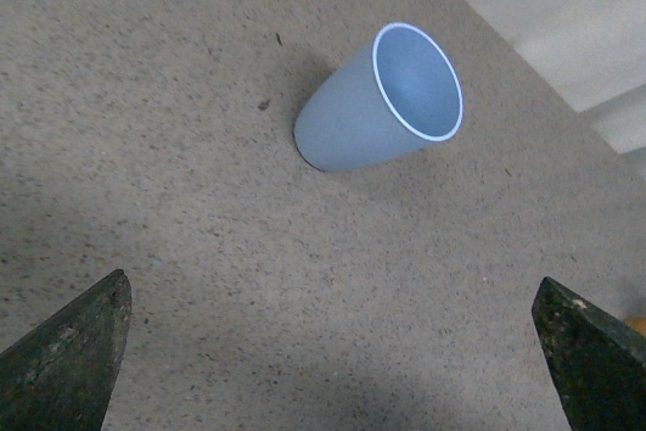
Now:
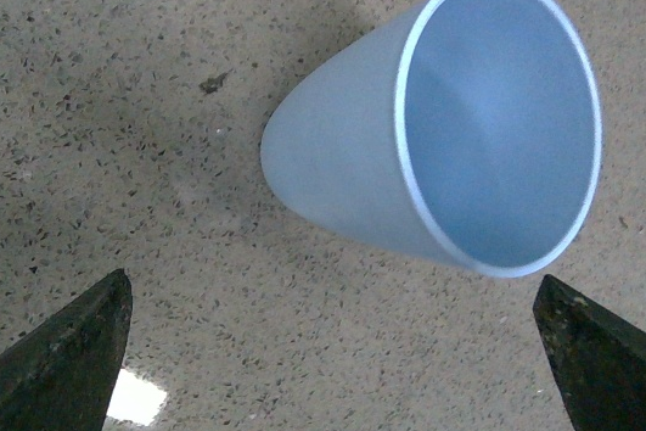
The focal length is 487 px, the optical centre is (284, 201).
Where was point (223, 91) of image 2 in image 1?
[269, 109]
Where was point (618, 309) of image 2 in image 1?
[521, 228]
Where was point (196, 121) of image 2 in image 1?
[260, 124]
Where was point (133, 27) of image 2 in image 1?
[221, 79]
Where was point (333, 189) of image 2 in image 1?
[351, 127]
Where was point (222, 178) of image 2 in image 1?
[278, 154]
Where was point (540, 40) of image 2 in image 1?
[424, 51]
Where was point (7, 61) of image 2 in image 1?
[170, 100]
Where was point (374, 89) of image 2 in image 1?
[364, 73]
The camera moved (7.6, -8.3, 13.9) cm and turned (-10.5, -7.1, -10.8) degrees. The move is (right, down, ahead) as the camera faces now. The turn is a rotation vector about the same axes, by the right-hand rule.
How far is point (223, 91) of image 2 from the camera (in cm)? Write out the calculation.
Same point in image 1: (269, 109)
Lens distortion: small
Without the rotation = (269, 109) rotated by (10.5, 7.1, 10.8) degrees = (358, 16)
Parallax in x = 358 - 223 = 135 px
Pixels from centre = 358 - 284 = 74 px
Depth = (focal length × move right - pixels from centre × move ahead) / parallax = (487 × 7.6 - 74 × 13.9) / 135 = (3701.2 - 1028.6) / 135 = 2672.6 / 135 = 19.8 cm
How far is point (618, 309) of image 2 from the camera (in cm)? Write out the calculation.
Same point in image 1: (521, 228)
Lens distortion: small
Without the rotation = (521, 228) rotated by (10.5, 7.1, 10.8) degrees = (599, 191)
Parallax in y = 191 - 309 = -118 px
Pixels from centre = 191 - 201 = -10 px
Depth = (focal length × move down - pixels from centre × move ahead) / parallax = (487 × (-8.3) - (-10) × 13.9) / (-118) = (-4042.1 - (-139)) / (-118) = -3903.1 / (-118) = 33.1 cm
